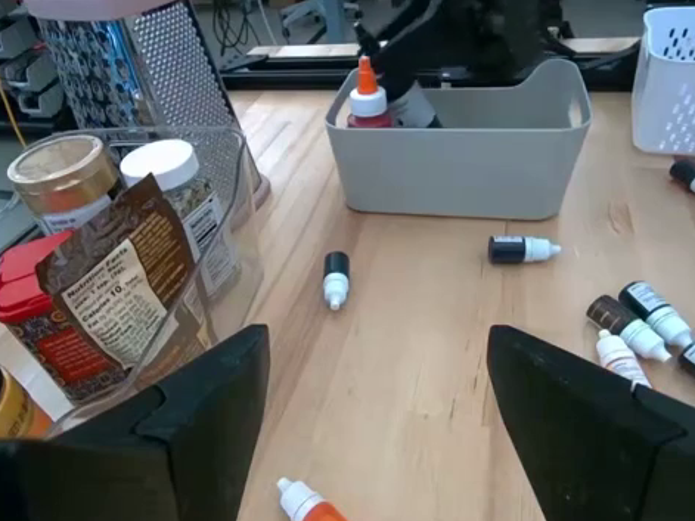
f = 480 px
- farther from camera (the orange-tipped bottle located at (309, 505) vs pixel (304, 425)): Pixel (304, 425)
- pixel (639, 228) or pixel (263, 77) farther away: Pixel (263, 77)
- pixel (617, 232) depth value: 36.0 cm
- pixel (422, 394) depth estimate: 27.2 cm
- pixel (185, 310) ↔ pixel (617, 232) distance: 31.2 cm
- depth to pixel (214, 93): 37.5 cm
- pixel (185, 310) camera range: 25.5 cm
